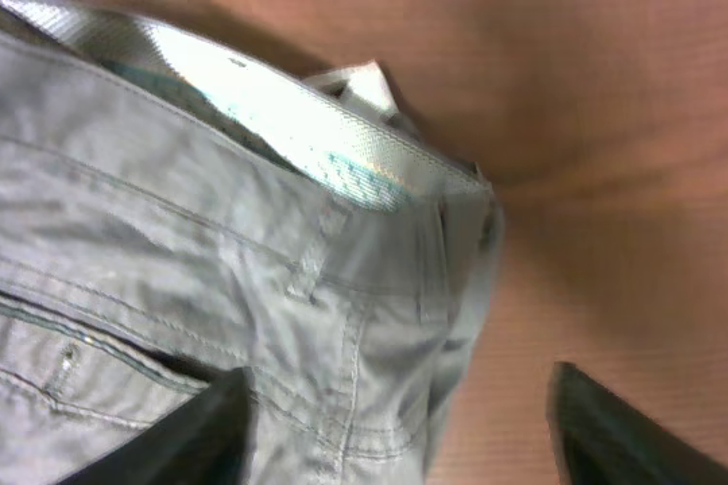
The grey cloth @ (167,249) — how far ahead of the fingertips along the approach axis? No need to be exact.
122 millimetres

What's the horizontal offset of the grey cloth @ (167,249) from the tool tip in this view? No need to be exact.
116 millimetres to the left

